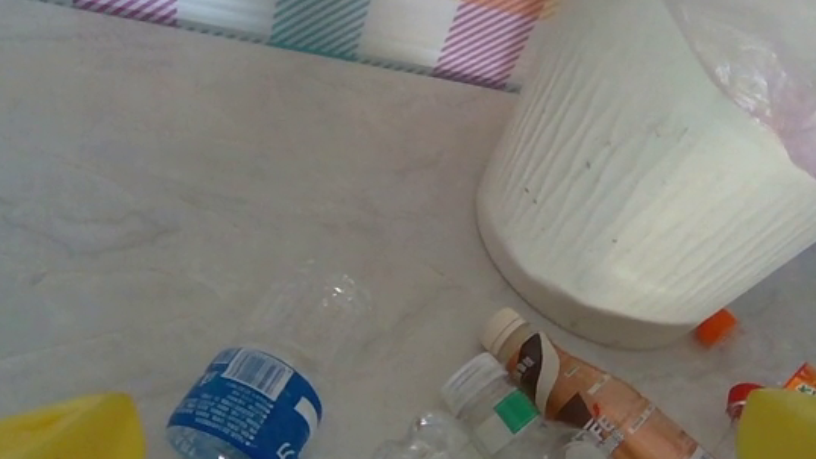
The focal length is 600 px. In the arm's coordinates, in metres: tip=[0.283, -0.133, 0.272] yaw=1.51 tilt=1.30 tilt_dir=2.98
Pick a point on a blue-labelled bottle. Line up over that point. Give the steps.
Blue-labelled bottle: pixel (238, 417)
Spot straight below the gripper: below the image
Error right in the image: about -0.028 m
Error up in the image: about 0.086 m
Image right, in the arm's axes = (cos(yaw), sin(yaw)) = (cos(1.51), sin(1.51)) = (0.061, 0.998)
Image up, in the arm's axes = (-sin(yaw), cos(yaw)) = (-0.998, 0.061)
Move = error right * image right + error up * image up = -0.028 * (0.061, 0.998) + 0.086 * (-0.998, 0.061) = (-0.088, -0.023) m
Target = tip + move = (0.283, -0.133) + (-0.088, -0.023) = (0.195, -0.156) m
Length of the move = sqrt((-0.088)^2 + (-0.023)^2) = 0.091 m
Lined up before moving (within 0.02 m)? 0.091 >= 0.02, so no
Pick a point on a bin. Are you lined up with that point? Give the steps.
Bin: pixel (655, 197)
Spot straight below the gripper: below the image
Error right in the image: about 0.170 m
Error up in the image: about 0.211 m
Image right, in the arm's axes = (cos(yaw), sin(yaw)) = (cos(1.51), sin(1.51)) = (0.061, 0.998)
Image up, in the arm's axes = (-sin(yaw), cos(yaw)) = (-0.998, 0.061)
Move = error right * image right + error up * image up = 0.170 * (0.061, 0.998) + 0.211 * (-0.998, 0.061) = (-0.200, 0.183) m
Target = tip + move = (0.283, -0.133) + (-0.200, 0.183) = (0.083, 0.050) m
Length of the move = sqrt((-0.200)^2 + 0.183^2) = 0.271 m
Lined up (within 0.02 m)? 0.271 >= 0.02, so no
